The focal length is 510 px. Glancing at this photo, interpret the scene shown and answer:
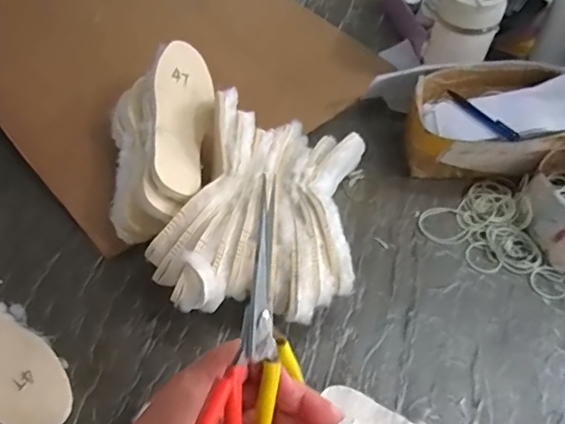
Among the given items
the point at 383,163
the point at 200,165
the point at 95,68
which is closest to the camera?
the point at 200,165

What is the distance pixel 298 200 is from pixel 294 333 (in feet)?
0.508

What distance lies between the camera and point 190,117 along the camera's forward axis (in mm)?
683

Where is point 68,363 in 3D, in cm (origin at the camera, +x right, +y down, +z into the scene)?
(-24.3, 17.3, 55.6)

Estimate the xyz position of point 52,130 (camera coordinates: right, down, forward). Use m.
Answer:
(-0.382, -0.135, 0.810)

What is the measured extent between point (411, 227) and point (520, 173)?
0.495 ft

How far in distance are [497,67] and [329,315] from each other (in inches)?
16.37

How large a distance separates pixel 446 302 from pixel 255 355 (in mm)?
408

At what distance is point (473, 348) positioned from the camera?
1.948 ft

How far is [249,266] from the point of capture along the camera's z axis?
1.831 ft

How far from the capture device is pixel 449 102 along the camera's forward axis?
2.409 feet

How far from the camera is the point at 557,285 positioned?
640 millimetres

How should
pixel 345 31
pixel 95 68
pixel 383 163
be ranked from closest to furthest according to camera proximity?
1. pixel 383 163
2. pixel 95 68
3. pixel 345 31

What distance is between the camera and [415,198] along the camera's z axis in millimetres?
714

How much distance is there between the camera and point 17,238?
25.46 inches

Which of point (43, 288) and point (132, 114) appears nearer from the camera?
point (43, 288)

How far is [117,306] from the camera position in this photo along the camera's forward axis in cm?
60.3

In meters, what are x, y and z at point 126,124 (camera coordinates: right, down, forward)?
(-0.214, -0.120, 0.683)

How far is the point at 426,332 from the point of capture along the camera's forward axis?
1.978 feet

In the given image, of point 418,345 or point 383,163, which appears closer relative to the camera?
point 418,345

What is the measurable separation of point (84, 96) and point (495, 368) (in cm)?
70.9

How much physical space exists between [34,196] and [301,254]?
40.4 centimetres
